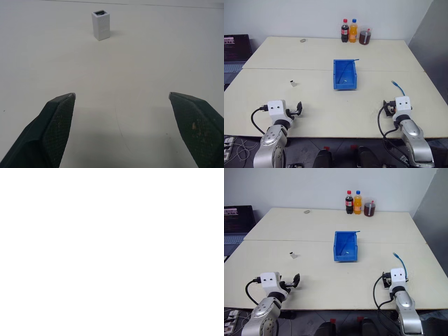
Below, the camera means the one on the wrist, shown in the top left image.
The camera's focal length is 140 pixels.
**Quick check: width of the white coupler near x=101, y=24 in inches? No need to be exact. Reply in plain English.**
That'd be about 1 in.

**Give me the depth of the white coupler near x=101, y=24. [inches] No need to be exact. Reply in plain English.**
7 in or so.

